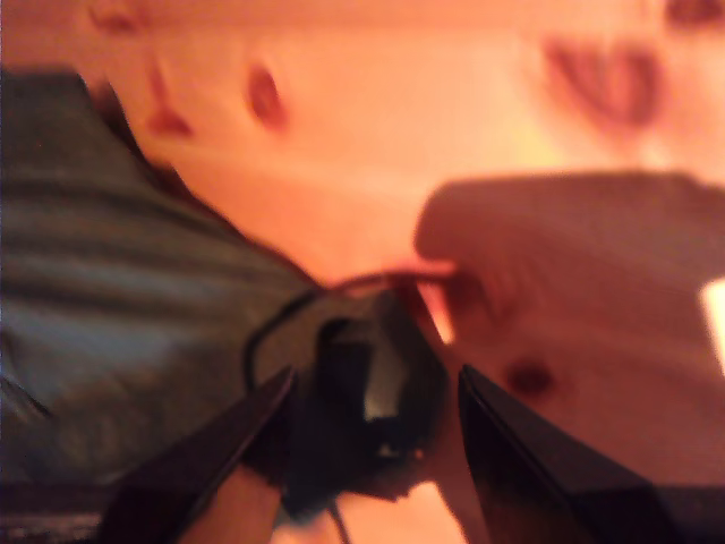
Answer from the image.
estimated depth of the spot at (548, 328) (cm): 15.5
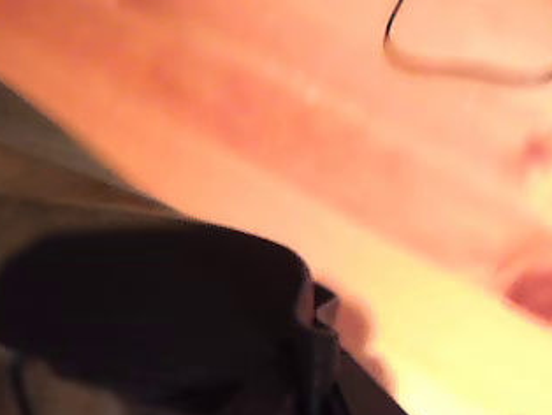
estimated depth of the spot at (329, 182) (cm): 39.9
